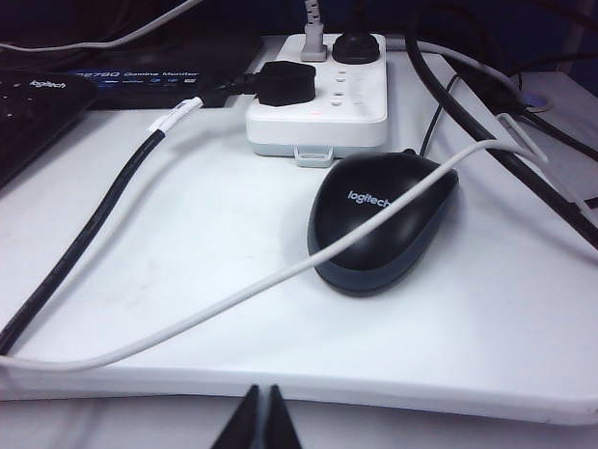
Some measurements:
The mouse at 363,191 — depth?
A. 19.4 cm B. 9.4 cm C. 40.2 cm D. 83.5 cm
A. 19.4 cm
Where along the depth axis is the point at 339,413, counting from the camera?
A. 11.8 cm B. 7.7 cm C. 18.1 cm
C. 18.1 cm
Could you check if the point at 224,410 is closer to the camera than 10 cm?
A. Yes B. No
B. No
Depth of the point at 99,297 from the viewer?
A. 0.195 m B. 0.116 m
A. 0.195 m
